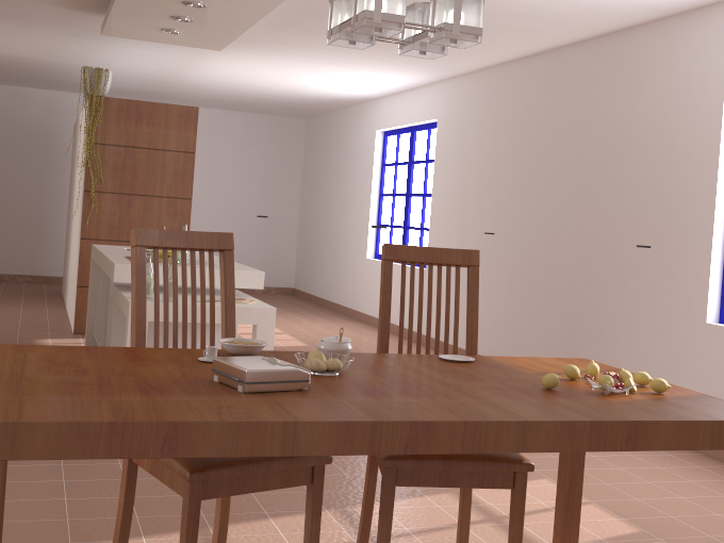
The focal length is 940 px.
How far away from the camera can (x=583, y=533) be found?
3638 mm

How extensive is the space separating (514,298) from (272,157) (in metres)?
6.64

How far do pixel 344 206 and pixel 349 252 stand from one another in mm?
648

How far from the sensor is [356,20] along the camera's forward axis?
2.20 metres

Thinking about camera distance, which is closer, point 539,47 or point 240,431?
point 240,431

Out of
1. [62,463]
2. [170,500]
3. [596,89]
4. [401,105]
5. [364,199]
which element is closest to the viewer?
[170,500]

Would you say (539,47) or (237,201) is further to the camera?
(237,201)

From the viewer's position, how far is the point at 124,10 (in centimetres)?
601

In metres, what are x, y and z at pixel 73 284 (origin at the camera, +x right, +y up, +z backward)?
(-2.56, -0.11, -8.45)

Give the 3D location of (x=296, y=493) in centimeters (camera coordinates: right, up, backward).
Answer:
(-27, -90, -390)

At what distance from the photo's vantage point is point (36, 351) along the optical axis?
2.40 m

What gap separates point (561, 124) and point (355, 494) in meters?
3.73

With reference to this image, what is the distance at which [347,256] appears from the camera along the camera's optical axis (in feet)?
36.8

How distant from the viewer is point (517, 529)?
272 centimetres

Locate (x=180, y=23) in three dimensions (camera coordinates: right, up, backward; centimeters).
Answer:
(-122, 167, -633)

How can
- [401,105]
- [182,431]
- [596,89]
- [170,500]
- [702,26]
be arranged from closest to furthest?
[182,431]
[170,500]
[702,26]
[596,89]
[401,105]

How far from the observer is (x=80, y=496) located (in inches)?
144

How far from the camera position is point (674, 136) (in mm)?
5524

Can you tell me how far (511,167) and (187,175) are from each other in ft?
9.14

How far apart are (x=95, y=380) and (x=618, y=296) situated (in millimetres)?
4496

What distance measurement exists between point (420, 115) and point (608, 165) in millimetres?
3412

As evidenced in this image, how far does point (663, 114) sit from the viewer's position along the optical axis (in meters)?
5.63

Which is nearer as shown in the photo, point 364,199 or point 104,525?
point 104,525
